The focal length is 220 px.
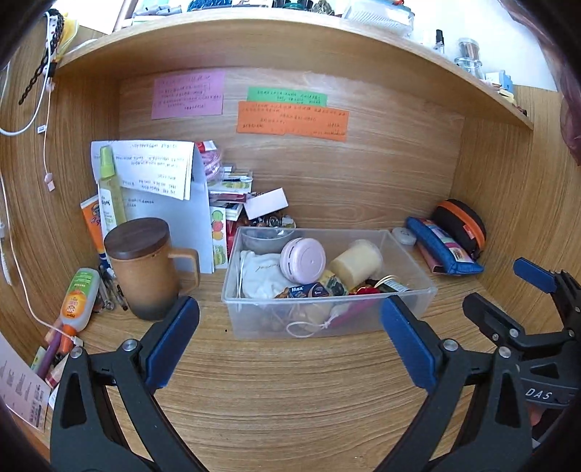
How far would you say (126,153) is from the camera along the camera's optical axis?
0.226m

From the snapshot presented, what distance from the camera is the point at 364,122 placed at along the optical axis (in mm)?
382

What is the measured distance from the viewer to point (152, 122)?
0.332 m

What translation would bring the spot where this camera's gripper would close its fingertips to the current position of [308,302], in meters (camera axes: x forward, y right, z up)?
(0.084, 0.018, -0.032)

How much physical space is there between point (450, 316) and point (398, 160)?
0.332m

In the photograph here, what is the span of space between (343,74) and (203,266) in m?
0.423

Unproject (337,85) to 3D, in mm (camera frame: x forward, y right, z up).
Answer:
(342, 88, 279)

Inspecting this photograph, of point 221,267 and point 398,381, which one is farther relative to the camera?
point 221,267

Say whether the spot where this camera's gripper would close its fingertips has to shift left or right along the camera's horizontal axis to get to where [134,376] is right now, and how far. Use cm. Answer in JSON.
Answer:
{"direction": "left", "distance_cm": 5.0}

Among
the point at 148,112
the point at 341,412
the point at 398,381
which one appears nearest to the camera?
the point at 341,412

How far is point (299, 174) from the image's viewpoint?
16.70 inches

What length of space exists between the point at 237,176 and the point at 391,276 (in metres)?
0.284

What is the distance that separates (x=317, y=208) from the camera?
0.460 meters

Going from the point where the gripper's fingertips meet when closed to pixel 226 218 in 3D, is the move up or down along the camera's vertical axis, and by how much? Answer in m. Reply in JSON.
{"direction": "up", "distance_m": 0.060}

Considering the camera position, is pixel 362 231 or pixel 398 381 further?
pixel 362 231

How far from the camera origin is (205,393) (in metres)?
0.173

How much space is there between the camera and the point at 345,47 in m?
0.238

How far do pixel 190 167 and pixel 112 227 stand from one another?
0.167 m

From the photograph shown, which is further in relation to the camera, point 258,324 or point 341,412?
point 258,324

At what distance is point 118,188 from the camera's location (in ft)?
0.820

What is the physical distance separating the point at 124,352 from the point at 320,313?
200mm

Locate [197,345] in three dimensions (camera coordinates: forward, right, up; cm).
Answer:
(22.6, -11.0, -13.1)

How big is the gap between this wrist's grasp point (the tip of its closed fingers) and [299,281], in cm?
15.1

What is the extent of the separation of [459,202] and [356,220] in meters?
0.254

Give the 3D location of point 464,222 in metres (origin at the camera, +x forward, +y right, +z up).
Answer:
(0.360, 0.362, 0.026)

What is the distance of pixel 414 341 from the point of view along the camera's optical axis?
72mm

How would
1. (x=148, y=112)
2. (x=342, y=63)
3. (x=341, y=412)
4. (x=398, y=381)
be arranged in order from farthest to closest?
(x=148, y=112) → (x=342, y=63) → (x=398, y=381) → (x=341, y=412)
